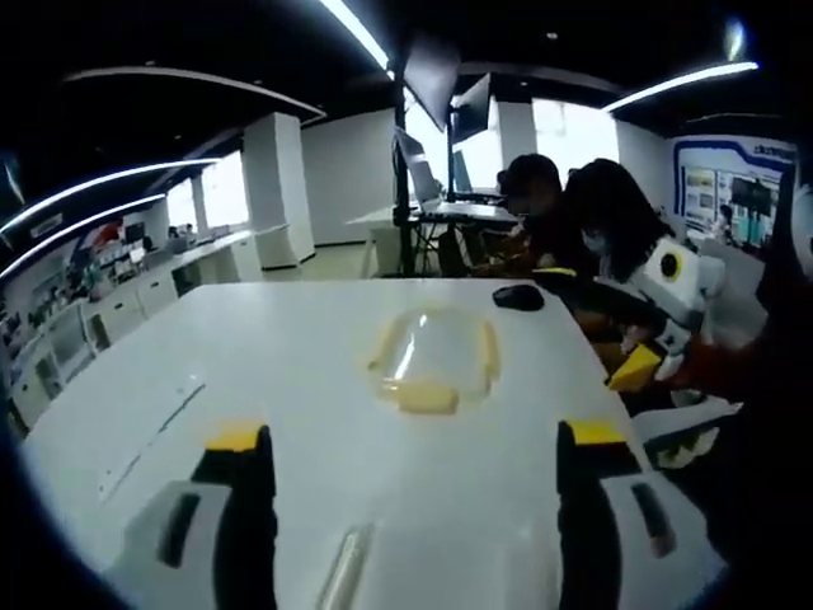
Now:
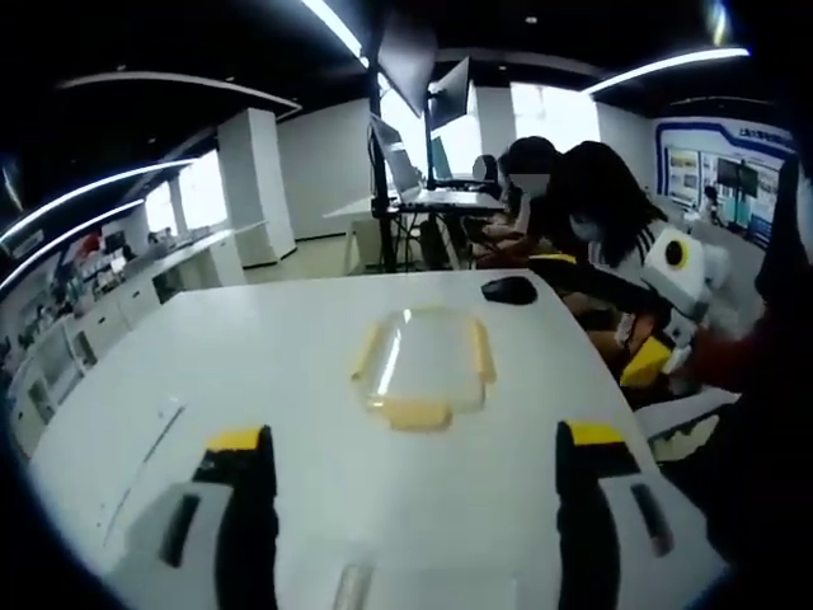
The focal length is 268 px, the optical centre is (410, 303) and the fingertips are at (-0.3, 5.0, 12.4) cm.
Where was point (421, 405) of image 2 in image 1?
[431, 390]
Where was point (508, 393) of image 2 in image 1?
[512, 386]
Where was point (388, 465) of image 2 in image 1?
[396, 441]
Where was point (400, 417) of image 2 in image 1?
[410, 402]
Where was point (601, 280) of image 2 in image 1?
[598, 291]
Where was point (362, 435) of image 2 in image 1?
[373, 417]
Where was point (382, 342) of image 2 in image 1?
[399, 337]
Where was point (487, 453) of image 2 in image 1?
[488, 436]
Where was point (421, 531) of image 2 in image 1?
[421, 500]
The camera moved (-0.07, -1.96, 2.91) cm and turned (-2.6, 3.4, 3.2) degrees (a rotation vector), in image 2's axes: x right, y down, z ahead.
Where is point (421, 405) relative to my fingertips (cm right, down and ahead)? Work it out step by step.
Match in image 1: (431, 390)
Lens distortion: small
With the camera's turn undone = (431, 390) rotated by (2.6, -3.4, -3.2) degrees = (419, 376)
Disparity in y = 376 - 405 = -29 px
Pixels from centre = 376 - 303 = 73 px
Depth = (focal length * move down - pixels from centre * move ahead) / disparity = (268 * (-1.96) - 73 * 2.91) / (-29) = (-525.28 - 212.43) / (-29) = -737.71 / (-29) = 25.4 cm
Right of the camera: about 1.1 cm
Down from the camera: about 10.2 cm
From the fingertips = (right, down, depth) - fingertips = (1.1, 10.2, 25.4) - (-0.3, 5.0, 12.4) = (1.4, 5.2, 13.0) cm
Between the fingers? no
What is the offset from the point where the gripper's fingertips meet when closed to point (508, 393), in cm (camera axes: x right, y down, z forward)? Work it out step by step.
Match in image 1: (512, 386)
Lens distortion: small
With the camera's turn undone = (512, 386) rotated by (2.6, -3.4, -3.2) degrees = (497, 366)
Disparity in y = 366 - 393 = -27 px
Pixels from centre = 366 - 303 = 63 px
Depth = (focal length * move down - pixels from centre * move ahead) / disparity = (268 * (-1.96) - 63 * 2.91) / (-27) = (-525.28 - 183.33) / (-27) = -708.61 / (-27) = 26.2 cm
Right of the camera: about 10.5 cm
Down from the camera: about 9.6 cm
From the fingertips = (right, down, depth) - fingertips = (10.5, 9.6, 26.2) - (-0.3, 5.0, 12.4) = (10.8, 4.6, 13.8) cm
Between the fingers? no
